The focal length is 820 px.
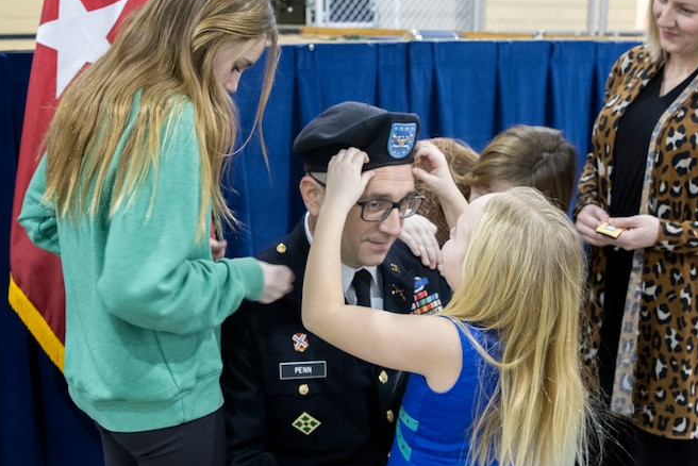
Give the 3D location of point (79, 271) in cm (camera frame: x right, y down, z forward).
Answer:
(-50, 7, 153)

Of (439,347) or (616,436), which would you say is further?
(616,436)

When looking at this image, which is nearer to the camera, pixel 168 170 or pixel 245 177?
pixel 168 170

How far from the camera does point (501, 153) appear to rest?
231cm

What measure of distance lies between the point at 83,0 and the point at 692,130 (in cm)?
159

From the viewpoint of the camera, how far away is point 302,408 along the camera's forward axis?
65.9 inches

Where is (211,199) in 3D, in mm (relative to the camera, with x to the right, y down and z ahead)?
(-265, -65, 1578)

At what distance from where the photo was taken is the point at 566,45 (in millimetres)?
3567

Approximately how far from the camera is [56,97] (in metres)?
2.09

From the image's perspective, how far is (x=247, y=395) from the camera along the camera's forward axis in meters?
1.68

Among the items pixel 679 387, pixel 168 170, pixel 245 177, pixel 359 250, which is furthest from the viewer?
pixel 245 177

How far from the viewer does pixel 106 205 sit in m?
1.45

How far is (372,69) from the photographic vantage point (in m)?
2.89

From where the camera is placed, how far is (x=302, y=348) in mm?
1675

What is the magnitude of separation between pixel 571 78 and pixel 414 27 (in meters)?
2.13

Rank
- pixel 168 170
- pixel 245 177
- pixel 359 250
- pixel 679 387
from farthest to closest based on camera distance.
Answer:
pixel 245 177 → pixel 679 387 → pixel 359 250 → pixel 168 170

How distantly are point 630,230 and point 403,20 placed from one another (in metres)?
3.82

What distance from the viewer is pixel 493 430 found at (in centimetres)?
146

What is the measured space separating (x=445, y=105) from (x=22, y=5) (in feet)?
8.13

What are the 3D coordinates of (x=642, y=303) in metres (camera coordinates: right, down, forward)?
(0.77, 0.19, 2.12)

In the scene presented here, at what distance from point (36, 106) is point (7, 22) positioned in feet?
8.21

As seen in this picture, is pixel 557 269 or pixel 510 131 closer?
pixel 557 269

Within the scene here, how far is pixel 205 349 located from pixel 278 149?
1245 millimetres
